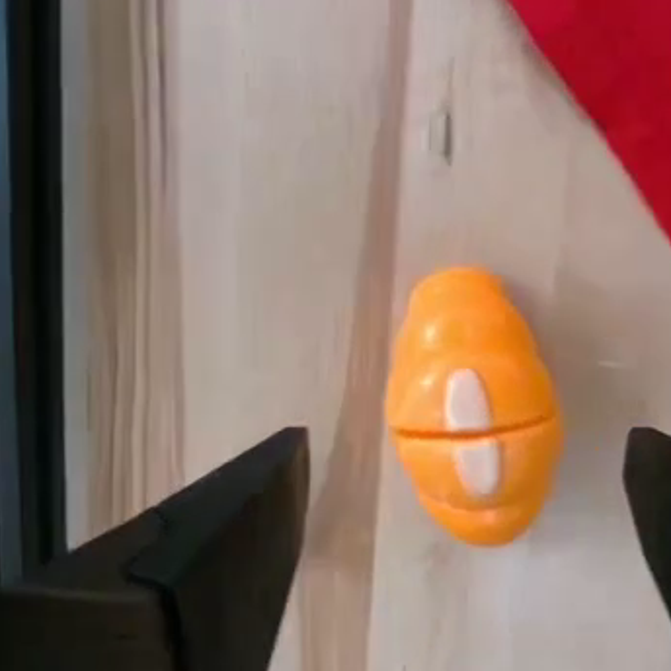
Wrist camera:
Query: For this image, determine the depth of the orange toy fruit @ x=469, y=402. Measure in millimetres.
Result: Approximately 143 mm.
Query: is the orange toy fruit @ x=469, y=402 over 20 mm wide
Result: Yes.
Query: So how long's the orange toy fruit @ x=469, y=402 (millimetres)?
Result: Approximately 65 mm.
